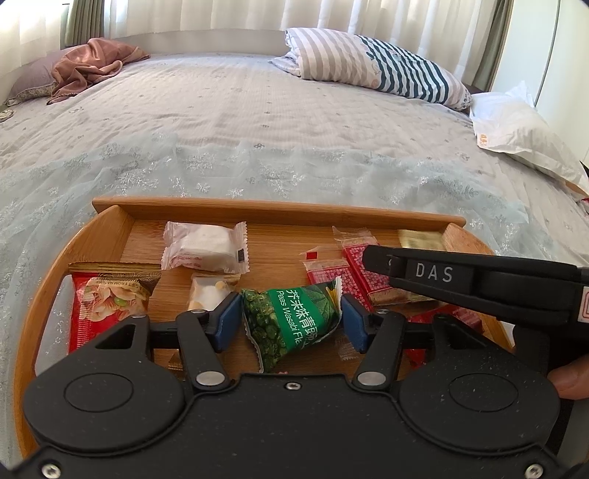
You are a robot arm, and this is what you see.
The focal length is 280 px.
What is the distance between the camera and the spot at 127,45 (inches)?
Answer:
34.4 inches.
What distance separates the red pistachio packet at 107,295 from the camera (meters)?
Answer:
0.118 meters.
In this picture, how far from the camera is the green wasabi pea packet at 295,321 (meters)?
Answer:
0.133 meters.
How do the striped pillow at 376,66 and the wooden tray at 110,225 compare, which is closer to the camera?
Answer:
The wooden tray.
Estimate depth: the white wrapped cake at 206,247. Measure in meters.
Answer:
0.178 meters.
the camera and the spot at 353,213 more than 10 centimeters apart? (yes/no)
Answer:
Yes.
